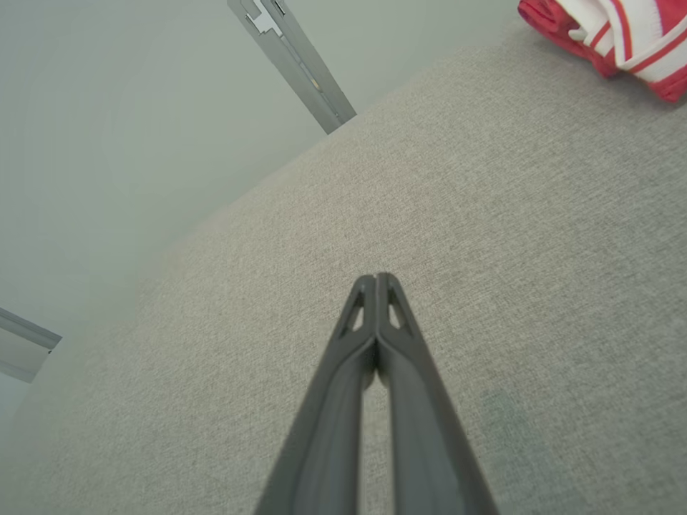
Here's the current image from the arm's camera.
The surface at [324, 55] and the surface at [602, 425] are 27.2 inches apart.
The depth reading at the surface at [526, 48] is 10.9 inches.
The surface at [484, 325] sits 6.4 inches from the camera.
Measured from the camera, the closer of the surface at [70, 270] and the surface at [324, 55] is the surface at [324, 55].
